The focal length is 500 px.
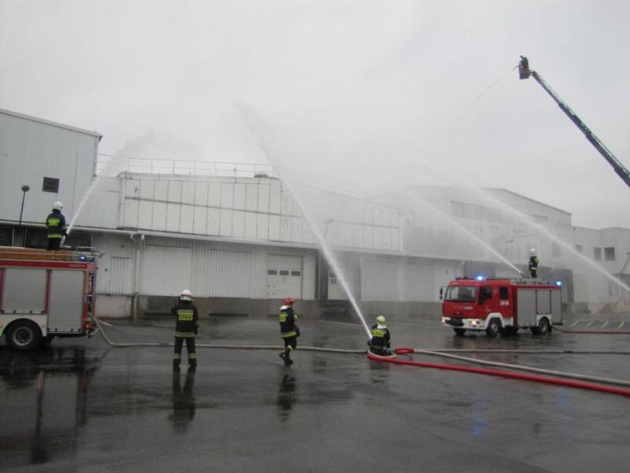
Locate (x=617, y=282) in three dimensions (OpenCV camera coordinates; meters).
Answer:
(13.88, 2.10, 23.09)

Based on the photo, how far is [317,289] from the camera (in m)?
32.6

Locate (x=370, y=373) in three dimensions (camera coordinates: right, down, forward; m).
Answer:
(1.23, 3.03, 11.18)

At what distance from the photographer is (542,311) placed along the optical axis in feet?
76.2

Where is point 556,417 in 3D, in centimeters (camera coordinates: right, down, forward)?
(359, 269, 749)

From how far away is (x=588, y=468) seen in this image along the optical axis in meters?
5.28

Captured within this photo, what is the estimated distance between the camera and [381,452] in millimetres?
5645

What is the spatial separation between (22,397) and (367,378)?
246 inches

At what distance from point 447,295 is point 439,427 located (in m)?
16.2

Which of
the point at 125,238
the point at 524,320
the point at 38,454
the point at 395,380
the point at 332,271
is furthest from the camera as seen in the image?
the point at 332,271

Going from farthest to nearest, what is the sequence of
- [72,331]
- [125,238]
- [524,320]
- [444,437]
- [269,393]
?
[125,238], [524,320], [72,331], [269,393], [444,437]

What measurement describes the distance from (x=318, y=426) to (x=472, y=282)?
53.8 ft

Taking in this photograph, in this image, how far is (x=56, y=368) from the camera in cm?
1048

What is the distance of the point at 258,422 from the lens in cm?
673

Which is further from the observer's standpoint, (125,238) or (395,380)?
(125,238)

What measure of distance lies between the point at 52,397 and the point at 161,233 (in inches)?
764

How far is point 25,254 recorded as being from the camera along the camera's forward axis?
1342cm

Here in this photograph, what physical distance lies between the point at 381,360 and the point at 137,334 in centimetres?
930

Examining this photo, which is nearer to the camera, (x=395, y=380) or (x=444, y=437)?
(x=444, y=437)

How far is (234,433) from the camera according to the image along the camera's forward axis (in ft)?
20.3

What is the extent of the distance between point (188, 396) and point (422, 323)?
2279 centimetres

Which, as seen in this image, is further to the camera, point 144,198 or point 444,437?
point 144,198

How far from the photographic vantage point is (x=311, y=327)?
79.1ft
